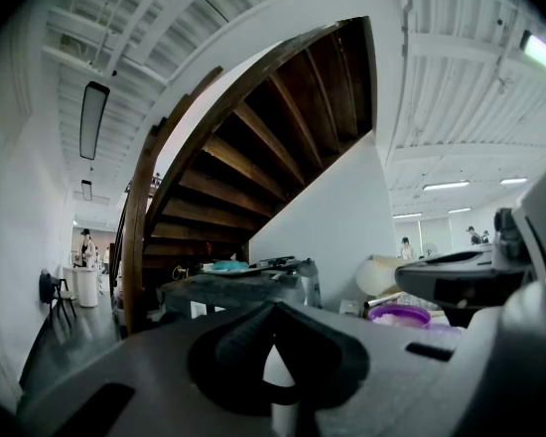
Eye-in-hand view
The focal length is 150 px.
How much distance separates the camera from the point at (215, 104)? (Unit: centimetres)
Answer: 71.7
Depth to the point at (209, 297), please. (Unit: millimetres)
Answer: 459
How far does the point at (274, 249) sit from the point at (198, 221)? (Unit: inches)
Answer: 37.2
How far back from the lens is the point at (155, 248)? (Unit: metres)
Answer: 1.161
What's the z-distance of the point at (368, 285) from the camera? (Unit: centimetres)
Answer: 16.4
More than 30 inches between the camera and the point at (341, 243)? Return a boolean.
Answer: True
